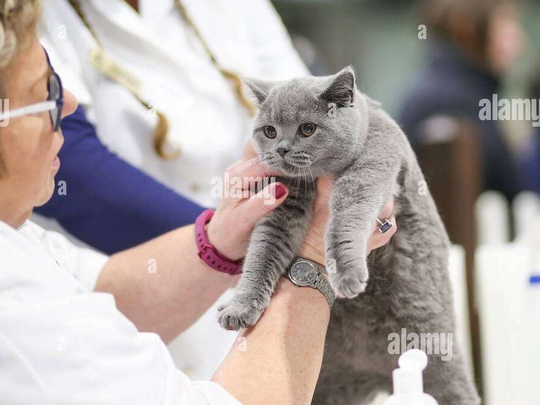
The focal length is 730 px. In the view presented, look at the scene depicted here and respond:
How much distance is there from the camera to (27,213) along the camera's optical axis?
91 centimetres

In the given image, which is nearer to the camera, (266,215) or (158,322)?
(266,215)

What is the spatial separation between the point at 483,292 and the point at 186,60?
77cm

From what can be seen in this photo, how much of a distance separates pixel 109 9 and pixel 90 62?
13 cm

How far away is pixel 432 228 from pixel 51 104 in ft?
1.79

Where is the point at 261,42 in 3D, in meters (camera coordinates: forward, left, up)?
(1.51, 0.02, 0.33)

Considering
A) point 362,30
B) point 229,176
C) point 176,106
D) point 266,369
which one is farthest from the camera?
point 362,30

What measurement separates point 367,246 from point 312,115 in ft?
0.62

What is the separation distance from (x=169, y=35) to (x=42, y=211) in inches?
17.1

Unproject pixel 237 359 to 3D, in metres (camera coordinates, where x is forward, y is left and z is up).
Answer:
(0.90, 0.04, -0.20)

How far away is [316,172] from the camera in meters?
0.98

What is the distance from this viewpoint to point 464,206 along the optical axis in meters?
2.05

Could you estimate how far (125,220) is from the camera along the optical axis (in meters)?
1.22

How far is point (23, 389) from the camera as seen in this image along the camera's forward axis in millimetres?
697

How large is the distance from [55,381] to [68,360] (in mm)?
23

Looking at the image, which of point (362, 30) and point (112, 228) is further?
point (362, 30)

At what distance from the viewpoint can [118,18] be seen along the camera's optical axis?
130 cm

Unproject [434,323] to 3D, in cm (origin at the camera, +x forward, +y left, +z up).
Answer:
(101, -23, -17)

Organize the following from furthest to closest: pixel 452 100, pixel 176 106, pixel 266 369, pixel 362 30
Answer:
pixel 362 30, pixel 452 100, pixel 176 106, pixel 266 369

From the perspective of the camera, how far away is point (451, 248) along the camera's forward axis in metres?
1.26

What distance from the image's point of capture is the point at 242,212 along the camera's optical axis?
1.01m

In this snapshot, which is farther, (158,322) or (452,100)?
(452,100)

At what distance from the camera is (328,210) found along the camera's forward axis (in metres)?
0.96
